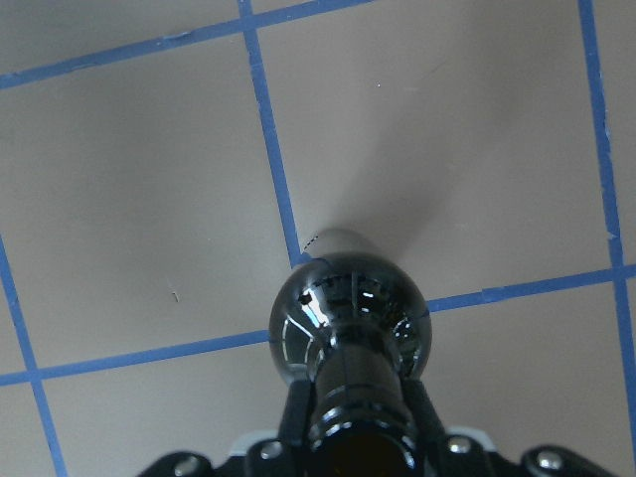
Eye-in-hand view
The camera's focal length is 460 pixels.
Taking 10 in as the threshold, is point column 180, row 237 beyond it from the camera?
yes

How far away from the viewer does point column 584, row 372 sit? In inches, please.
14.1 in

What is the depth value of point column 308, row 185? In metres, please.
0.355 m

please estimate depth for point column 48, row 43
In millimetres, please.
355 mm

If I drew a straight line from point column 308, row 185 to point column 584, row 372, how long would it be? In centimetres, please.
26.1 cm

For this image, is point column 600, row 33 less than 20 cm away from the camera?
no

